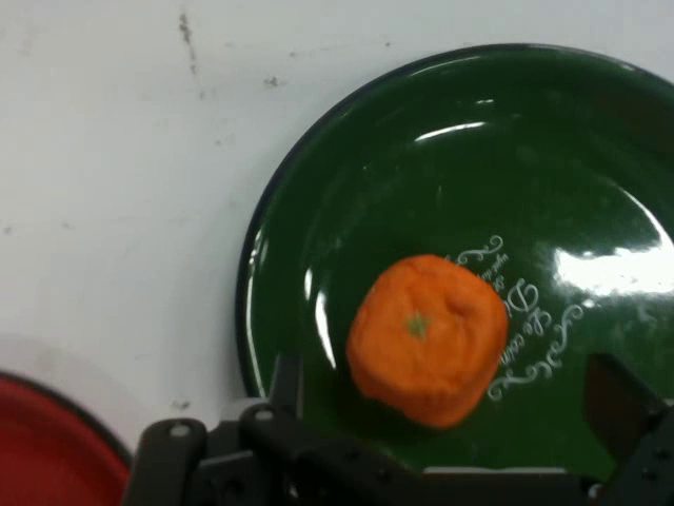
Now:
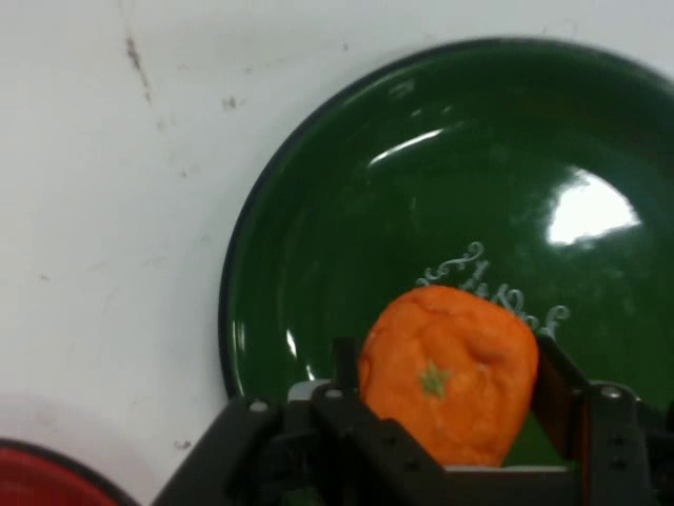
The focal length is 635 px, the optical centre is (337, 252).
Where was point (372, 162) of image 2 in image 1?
[402, 147]
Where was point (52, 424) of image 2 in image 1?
[53, 367]
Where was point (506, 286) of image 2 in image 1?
[522, 280]
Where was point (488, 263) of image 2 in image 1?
[506, 256]
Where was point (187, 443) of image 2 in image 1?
[185, 404]
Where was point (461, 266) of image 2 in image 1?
[481, 257]
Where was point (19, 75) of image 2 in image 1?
[72, 35]
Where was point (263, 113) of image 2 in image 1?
[303, 95]
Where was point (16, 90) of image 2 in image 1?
[67, 48]
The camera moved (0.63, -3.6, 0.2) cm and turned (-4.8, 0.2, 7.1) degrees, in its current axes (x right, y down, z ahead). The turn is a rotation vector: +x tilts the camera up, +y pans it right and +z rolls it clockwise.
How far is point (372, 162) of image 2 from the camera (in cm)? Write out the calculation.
Same point in image 1: (402, 147)
Lens distortion: small
With the camera's turn undone = (402, 147) rotated by (4.8, -0.2, -7.1) degrees = (384, 84)
Disparity in y = 84 - 162 = -78 px
Pixels from centre = 84 - 252 = -168 px
Depth = (focal length × move down - pixels from centre × move ahead) / disparity = (635 × (-3.6) - (-168) × 0.2) / (-78) = (-2286 - (-33.6)) / (-78) = -2252.4 / (-78) = 28.9 cm
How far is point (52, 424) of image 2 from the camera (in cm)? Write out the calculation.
Same point in image 1: (53, 367)
Lens distortion: small
With the camera's turn undone = (53, 367) rotated by (4.8, -0.2, -7.1) degrees = (67, 347)
Disparity in y = 347 - 424 = -77 px
Pixels from centre = 347 - 252 = 95 px
Depth = (focal length × move down - pixels from centre × move ahead) / disparity = (635 × (-3.6) - 95 × 0.2) / (-77) = (-2286 - 19) / (-77) = -2305 / (-77) = 29.9 cm
